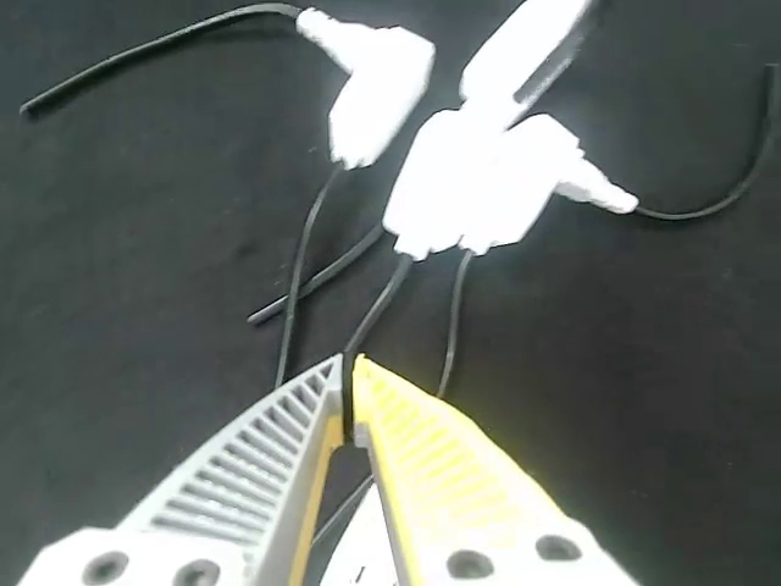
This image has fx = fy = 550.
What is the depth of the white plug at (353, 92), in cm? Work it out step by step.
True size ≈ 5.9 cm
Edges: (339, 162), (368, 27)
Apparent size = sqrt((368 - 339)^2 + (162 - 27)^2) = 138 px
Depth = focal length * true size / apparent size = 550 * 5.9 / 138 = 23.5 cm
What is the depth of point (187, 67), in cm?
23.8
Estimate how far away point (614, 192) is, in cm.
22.6
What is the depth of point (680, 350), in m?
0.23
